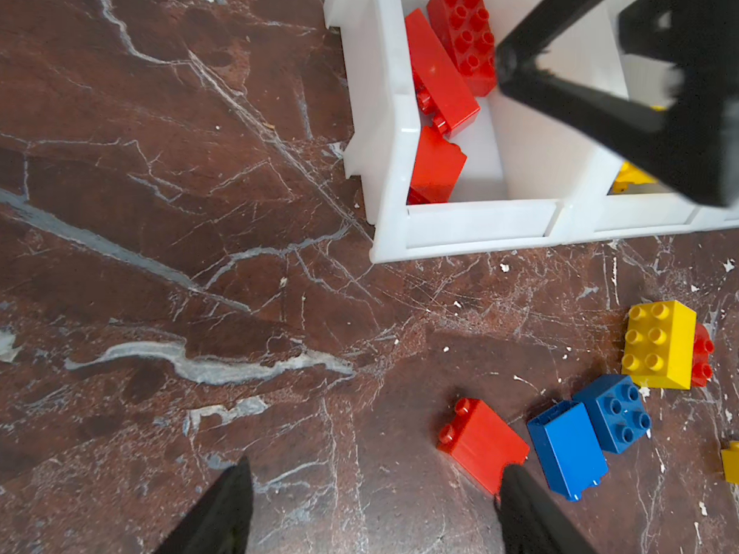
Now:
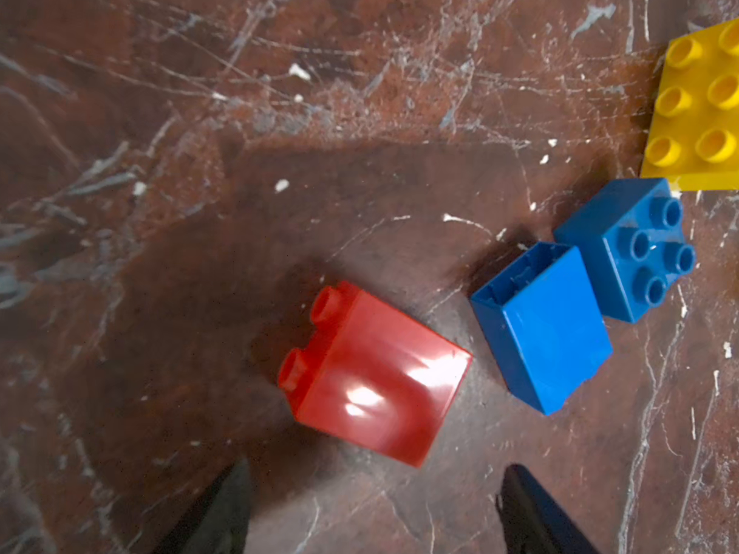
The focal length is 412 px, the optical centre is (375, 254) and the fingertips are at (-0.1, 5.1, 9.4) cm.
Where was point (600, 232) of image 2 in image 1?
[594, 397]
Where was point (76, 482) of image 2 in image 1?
[351, 466]
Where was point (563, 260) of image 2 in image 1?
[575, 409]
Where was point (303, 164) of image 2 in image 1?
[455, 341]
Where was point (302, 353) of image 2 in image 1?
[452, 426]
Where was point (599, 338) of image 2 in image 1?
[598, 459]
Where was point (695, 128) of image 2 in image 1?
[644, 352]
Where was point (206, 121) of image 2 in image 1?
[422, 319]
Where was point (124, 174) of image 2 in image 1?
[392, 335]
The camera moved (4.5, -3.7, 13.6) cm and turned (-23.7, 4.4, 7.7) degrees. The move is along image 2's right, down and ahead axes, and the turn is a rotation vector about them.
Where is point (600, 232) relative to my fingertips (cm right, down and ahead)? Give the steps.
Same point in image 1: (594, 397)
Lens distortion: small
Without the rotation = (594, 397) rotated by (23.7, -4.4, -7.7) degrees = (552, 194)
Parallax in x = 552 - 600 = -48 px
Pixels from centre = 552 - 375 = 177 px
Depth = (focal length * move right - pixels from centre * move ahead) / parallax = (412 * 4.5 - 177 * 13.6) / (-48) = (1854 - 2407.2) / (-48) = -553.2 / (-48) = 11.5 cm
Right of the camera = (x - centre x) * depth / focal length = (600 - 375) * 11.5 / 412 = 6.3 cm
Down from the camera = (y - centre y) * depth / focal length = (232 - 254) * 11.5 / 412 = -0.6 cm
Offset = (right, down, depth) - fingertips = (6.3, -0.6, 11.5) - (-0.1, 5.1, 9.4) = (6.4, -5.7, 2.1) cm
Between the fingers? no
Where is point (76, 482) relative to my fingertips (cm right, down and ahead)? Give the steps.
Same point in image 1: (351, 466)
Lens distortion: small
Without the rotation = (351, 466) rotated by (23.7, -4.4, -7.7) degrees = (338, 283)
Parallax in x = 338 - 76 = 262 px
Pixels from centre = 338 - 375 = -37 px
Depth = (focal length * move right - pixels from centre * move ahead) / parallax = (412 * 4.5 - (-37) * 13.6) / 262 = (1854 - (-503.2)) / 262 = 2357.2 / 262 = 9.0 cm
Right of the camera ~ -6.6 cm
Down from the camera ~ 4.7 cm
Offset = (right, down, depth) - fingertips = (-6.6, 4.7, 9.0) - (-0.1, 5.1, 9.4) = (-6.5, -0.4, -0.4) cm
Between the fingers? no
